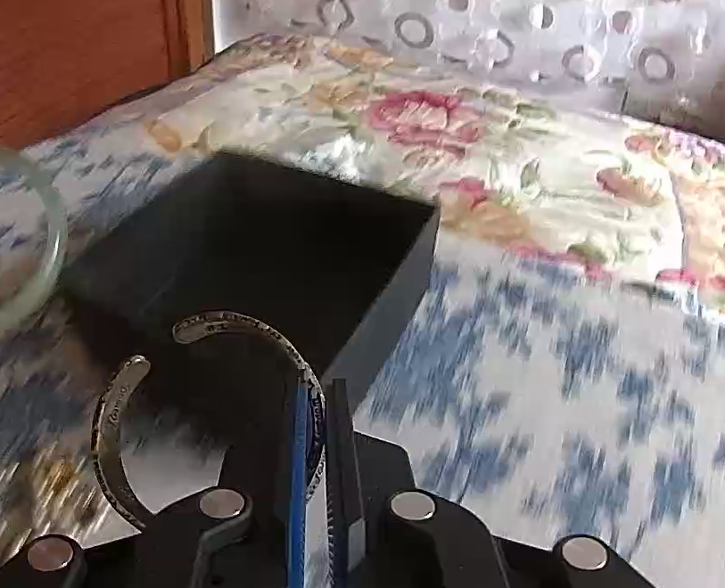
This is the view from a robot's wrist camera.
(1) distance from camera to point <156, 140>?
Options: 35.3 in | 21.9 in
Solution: 35.3 in
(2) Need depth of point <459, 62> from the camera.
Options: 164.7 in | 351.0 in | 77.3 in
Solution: 77.3 in
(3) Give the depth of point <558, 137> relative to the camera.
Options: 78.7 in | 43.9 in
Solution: 43.9 in
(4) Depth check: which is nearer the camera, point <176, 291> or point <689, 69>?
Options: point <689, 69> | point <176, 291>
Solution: point <176, 291>
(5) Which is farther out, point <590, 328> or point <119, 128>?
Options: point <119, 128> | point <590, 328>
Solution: point <119, 128>
